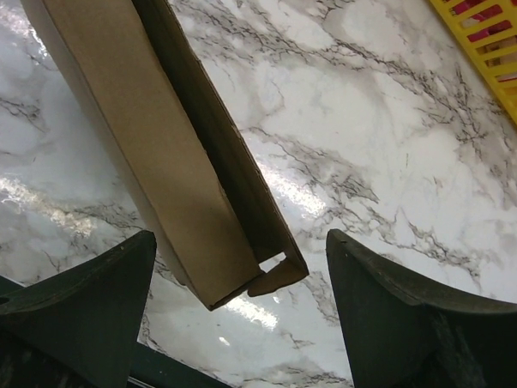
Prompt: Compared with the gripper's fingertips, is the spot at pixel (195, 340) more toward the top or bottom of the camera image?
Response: Bottom.

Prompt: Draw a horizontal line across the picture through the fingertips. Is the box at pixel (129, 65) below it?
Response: No.

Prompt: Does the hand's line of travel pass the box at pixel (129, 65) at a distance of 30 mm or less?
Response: No.

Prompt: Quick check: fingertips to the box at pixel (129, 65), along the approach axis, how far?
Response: 45 mm.

